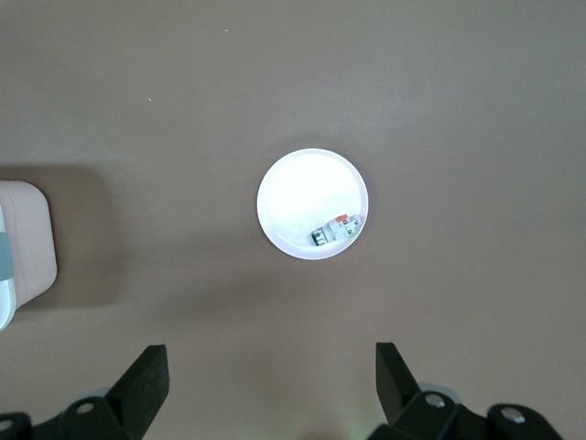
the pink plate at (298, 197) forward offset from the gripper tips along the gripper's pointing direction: 0.444 meters
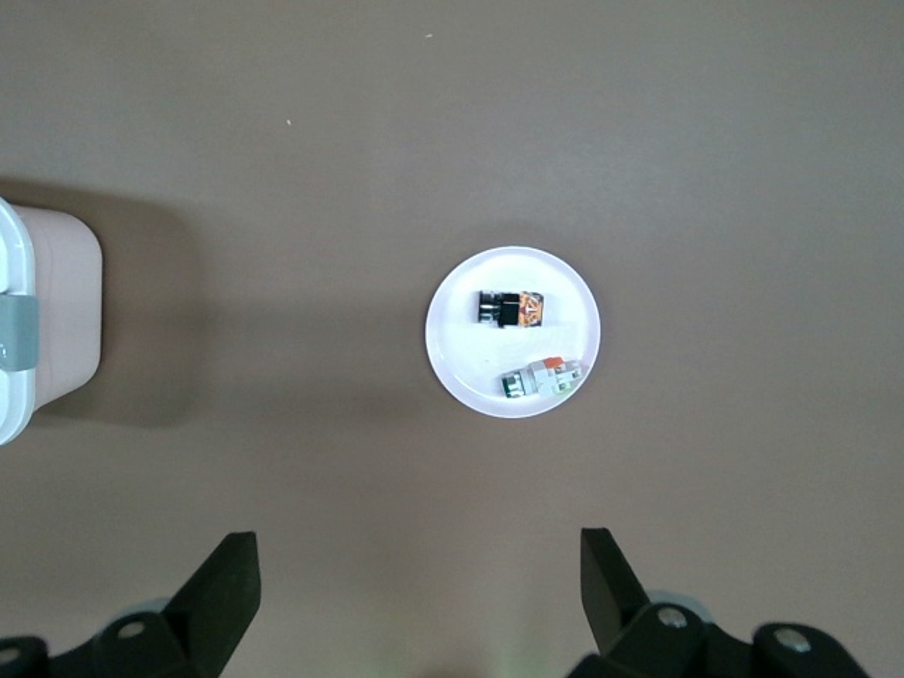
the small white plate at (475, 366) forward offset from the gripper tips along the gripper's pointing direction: 0.439 meters
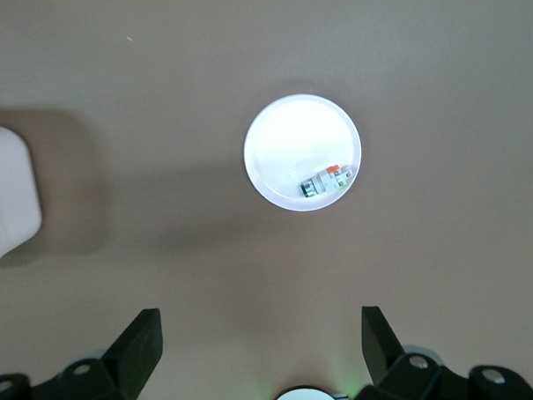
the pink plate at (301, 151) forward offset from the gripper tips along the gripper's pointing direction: 0.398 meters
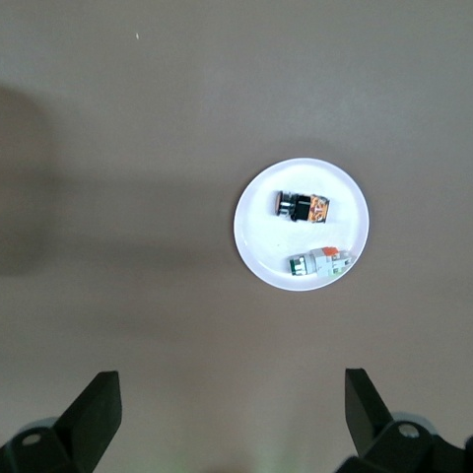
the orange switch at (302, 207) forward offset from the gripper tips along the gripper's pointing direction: 0.347 meters
